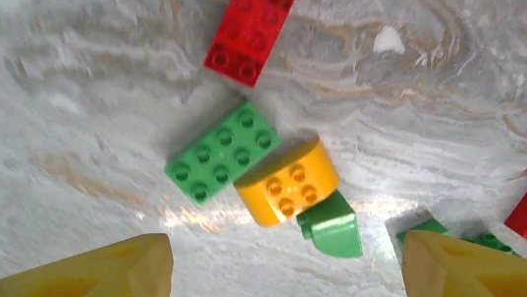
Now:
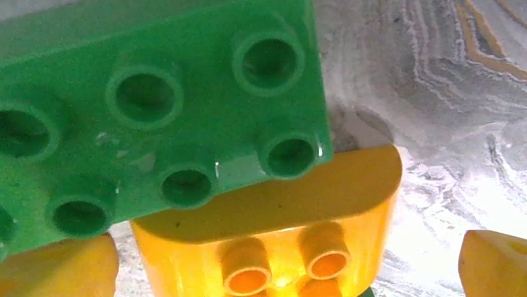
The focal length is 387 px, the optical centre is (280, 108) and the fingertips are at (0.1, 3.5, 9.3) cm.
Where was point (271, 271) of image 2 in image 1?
[281, 183]
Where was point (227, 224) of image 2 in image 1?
[263, 173]
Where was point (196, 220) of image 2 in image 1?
[253, 175]
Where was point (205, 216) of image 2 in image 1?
[255, 172]
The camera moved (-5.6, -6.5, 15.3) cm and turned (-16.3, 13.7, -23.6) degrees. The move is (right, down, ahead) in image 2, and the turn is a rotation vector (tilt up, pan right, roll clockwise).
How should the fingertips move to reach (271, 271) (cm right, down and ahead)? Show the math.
Match in image 1: (281, 183)
Lens distortion: small
Corrected for the turn = (281, 183) rotated by (16.3, -13.7, 23.6) degrees = (181, 50)
Parallax in y = 50 - 271 = -221 px
Pixels from centre = 50 - 108 = -58 px
Depth = (focal length × move down - pixels from centre × move ahead) / parallax = (387 × (-6.5) - (-58) × 15.3) / (-221) = (-2515.5 - (-887.4)) / (-221) = -1628.1 / (-221) = 7.4 cm
Right of the camera = (x - centre x) × depth / focal length = (271 - 280) × 7.4 / 387 = -0.2 cm
Down from the camera = (y - centre y) × depth / focal length = (271 - 108) × 7.4 / 387 = 3.1 cm
Offset = (right, down, depth) - fingertips = (-0.2, 3.1, 7.4) - (0.1, 3.5, 9.3) = (-0.3, -0.4, -1.9) cm
Would closing now pinch that exact spot? maybe
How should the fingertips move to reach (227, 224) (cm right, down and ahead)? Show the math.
Match in image 1: (263, 173)
Lens distortion: small
Corrected for the turn = (263, 173) rotated by (16.3, -13.7, 23.6) degrees = (167, 33)
Parallax in y = 33 - 224 = -191 px
Pixels from centre = 33 - 108 = -75 px
Depth = (focal length × move down - pixels from centre × move ahead) / parallax = (387 × (-6.5) - (-75) × 15.3) / (-191) = (-2515.5 - (-1147.5)) / (-191) = -1368 / (-191) = 7.2 cm
Right of the camera = (x - centre x) × depth / focal length = (227 - 280) × 7.2 / 387 = -1.0 cm
Down from the camera = (y - centre y) × depth / focal length = (224 - 108) × 7.2 / 387 = 2.2 cm
Offset = (right, down, depth) - fingertips = (-1.0, 2.2, 7.2) - (0.1, 3.5, 9.3) = (-1.1, -1.3, -2.1) cm
Would closing now pinch that exact spot? no
